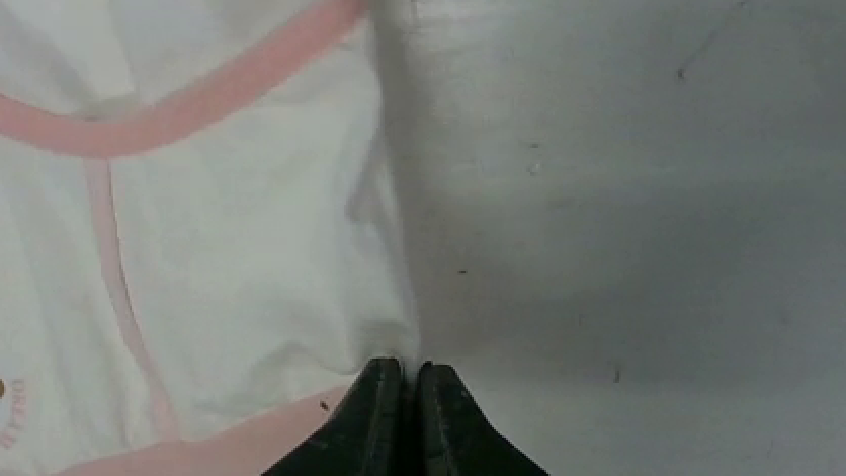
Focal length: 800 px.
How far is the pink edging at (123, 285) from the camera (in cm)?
19.7
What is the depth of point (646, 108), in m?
0.169
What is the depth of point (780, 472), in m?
0.186
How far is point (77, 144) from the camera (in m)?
0.186
